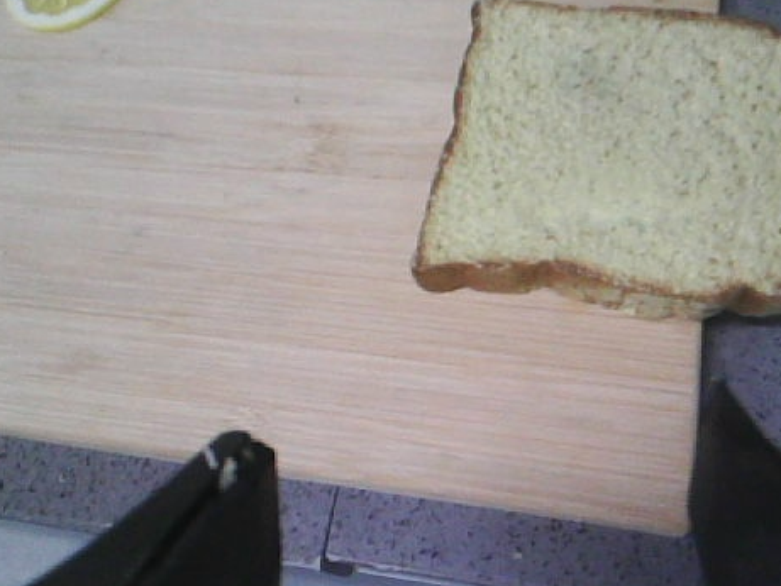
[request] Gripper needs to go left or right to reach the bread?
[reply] right
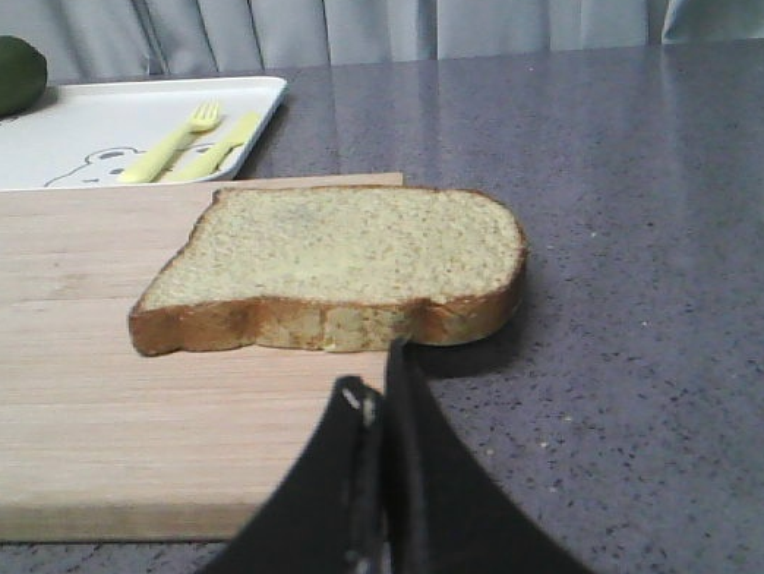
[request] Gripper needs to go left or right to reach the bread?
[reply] left
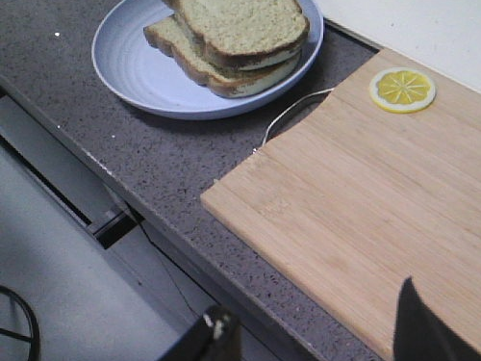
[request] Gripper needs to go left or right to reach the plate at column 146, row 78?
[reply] left
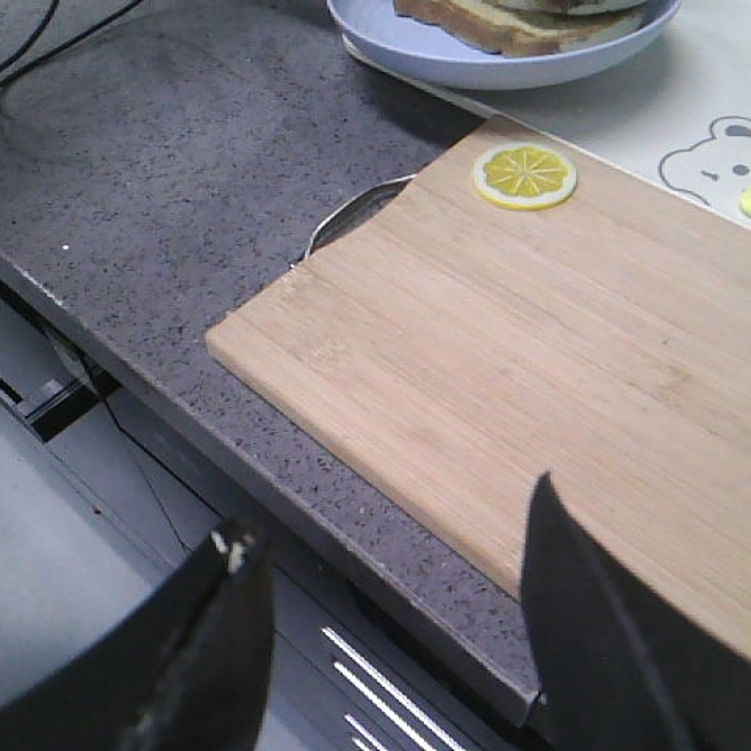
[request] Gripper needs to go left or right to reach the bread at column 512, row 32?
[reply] right
